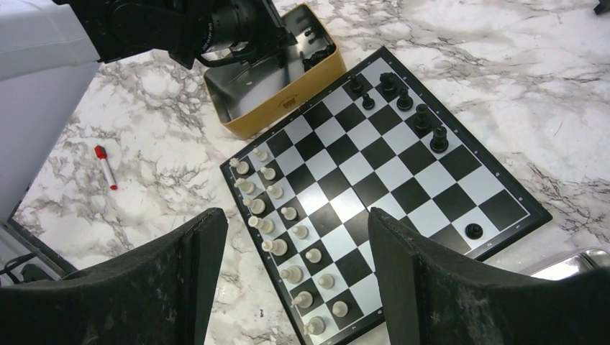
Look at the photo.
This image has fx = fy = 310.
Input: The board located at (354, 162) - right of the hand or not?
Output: Yep.
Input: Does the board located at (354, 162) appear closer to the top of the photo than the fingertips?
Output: Yep.
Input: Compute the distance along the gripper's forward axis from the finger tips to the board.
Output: 0.175 m.
